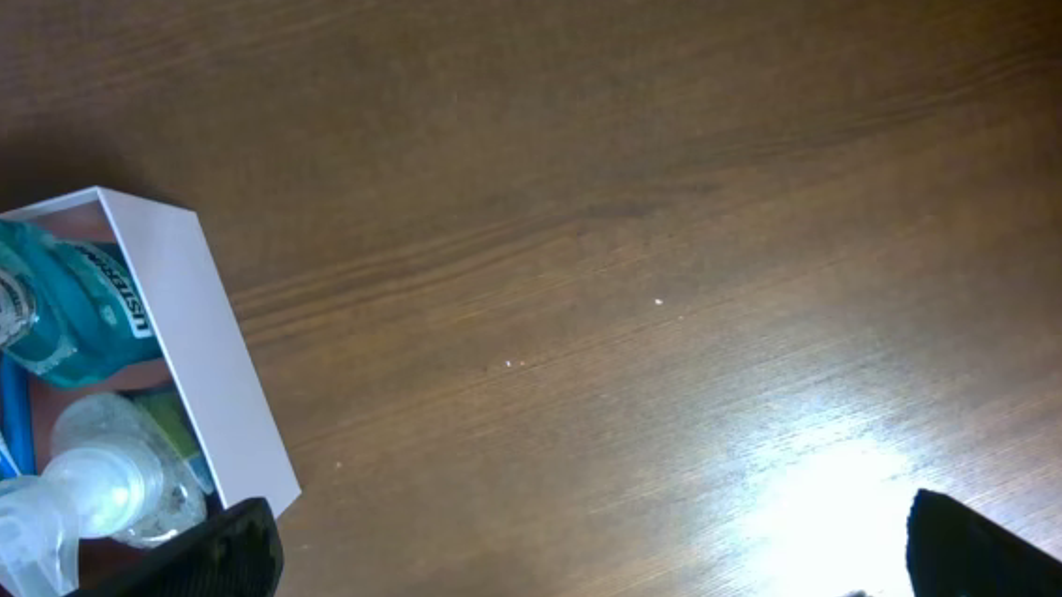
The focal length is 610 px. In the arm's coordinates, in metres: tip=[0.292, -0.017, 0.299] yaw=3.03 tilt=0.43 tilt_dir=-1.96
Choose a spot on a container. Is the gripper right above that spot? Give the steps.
Container: pixel (193, 332)
Where the gripper would land: (515, 355)
Gap right in the picture ≈ -0.174 m
Gap up in the picture ≈ 0.019 m
Picture right, in the arm's axes = (cos(yaw), sin(yaw)) = (cos(3.03), sin(3.03)) = (-0.994, 0.111)
Picture up, in the arm's axes = (-sin(yaw), cos(yaw)) = (-0.111, -0.994)
Move = gap right × picture right + gap up × picture up = -0.174 × (-0.994, 0.111) + 0.019 × (-0.111, -0.994) = (0.171, -0.038) m
Goal = tip + move = (0.292, -0.017) + (0.171, -0.038) = (0.463, -0.055) m
Length of the move = √(0.171² + (-0.038)²) = 0.175 m
Lined up (within 0.02 m)? 0.175 ≥ 0.02, so no
